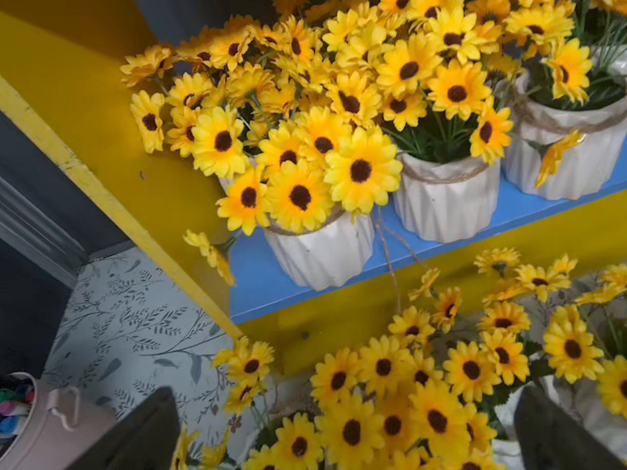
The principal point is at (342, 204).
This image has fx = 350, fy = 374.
Relative to the camera, where is the sunflower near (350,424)? Axes are x right, y up, z backward; units are mm.
[3, -116, -196]

